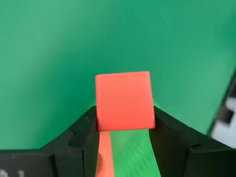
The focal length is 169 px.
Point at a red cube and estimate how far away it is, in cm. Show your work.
Position in the image: (124, 100)
Endpoints: (122, 73), (126, 129)
Size in the image = √((126 − 122)² + (129 − 73)²) = 56 px
True size ≈ 3.1 cm
Distance from the camera = focal length × true size / size in the image = 169 × 3.1 / 56 = 9.4 cm
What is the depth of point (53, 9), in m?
0.17
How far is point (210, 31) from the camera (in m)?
0.22
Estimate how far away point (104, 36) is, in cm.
18.3
